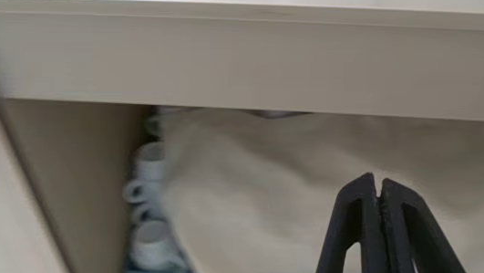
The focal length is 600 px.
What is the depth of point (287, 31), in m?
0.503
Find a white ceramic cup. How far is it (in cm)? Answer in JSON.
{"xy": [158, 257], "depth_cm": 87.8}
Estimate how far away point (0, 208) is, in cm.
68.0
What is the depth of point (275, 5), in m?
0.487
